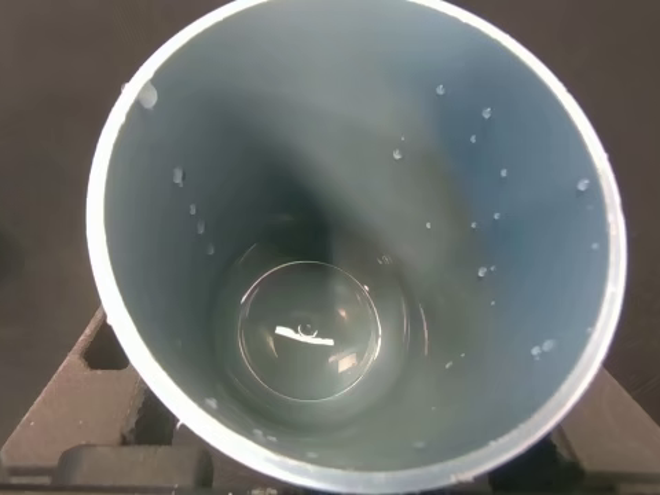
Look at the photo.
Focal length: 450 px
Checking the spot at pixel (231, 472) against the spot at pixel (630, 377), the one with less depth is the spot at pixel (231, 472).
Given the spot at pixel (616, 69) and the spot at pixel (13, 215), the farther one from the lens is the spot at pixel (616, 69).
Relative to the camera, the spot at pixel (11, 102) sits at a depth of 20.4 centimetres.
As for the spot at pixel (98, 84) and the spot at pixel (520, 35), the farther away is the spot at pixel (520, 35).
The Euclidean distance from the spot at pixel (11, 102) to the spot at pixel (630, 377) measures 31.8 centimetres.
